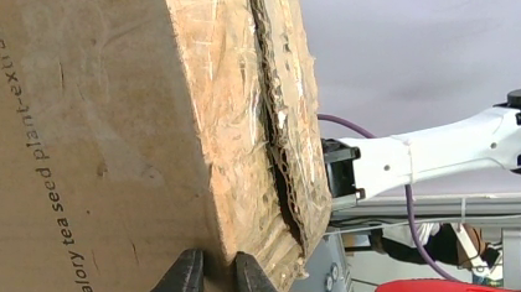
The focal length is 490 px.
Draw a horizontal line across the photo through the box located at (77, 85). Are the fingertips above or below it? below
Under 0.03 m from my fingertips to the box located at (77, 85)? no
